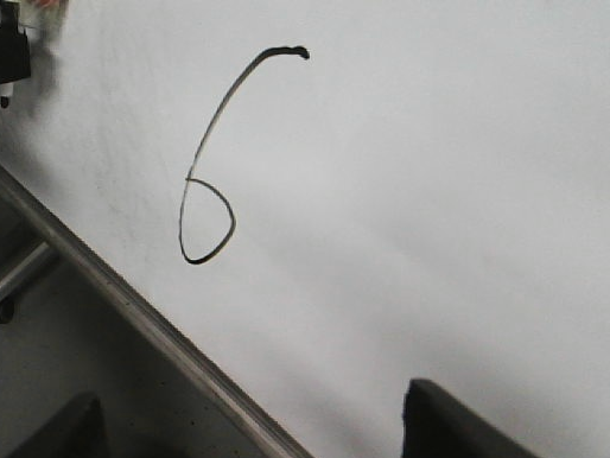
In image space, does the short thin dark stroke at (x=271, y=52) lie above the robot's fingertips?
yes
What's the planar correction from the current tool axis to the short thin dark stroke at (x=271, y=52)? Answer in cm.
right 0.8 centimetres, then up 7.1 centimetres
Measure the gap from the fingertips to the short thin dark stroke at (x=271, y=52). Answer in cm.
~16.6 centimetres
